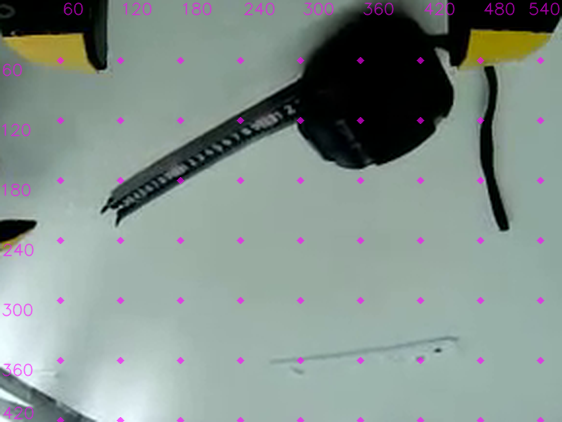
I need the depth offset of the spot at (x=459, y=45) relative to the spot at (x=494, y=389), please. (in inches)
-17.6
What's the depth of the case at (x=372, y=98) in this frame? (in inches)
7.6
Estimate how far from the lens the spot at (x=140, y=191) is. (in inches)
14.6
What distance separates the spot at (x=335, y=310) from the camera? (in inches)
18.5
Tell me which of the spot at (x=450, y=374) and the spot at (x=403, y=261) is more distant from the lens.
spot at (x=450, y=374)
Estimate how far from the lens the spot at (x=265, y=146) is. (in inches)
12.7
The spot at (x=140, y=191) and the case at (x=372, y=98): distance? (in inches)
9.9
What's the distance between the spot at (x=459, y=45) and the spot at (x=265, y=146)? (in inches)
9.3
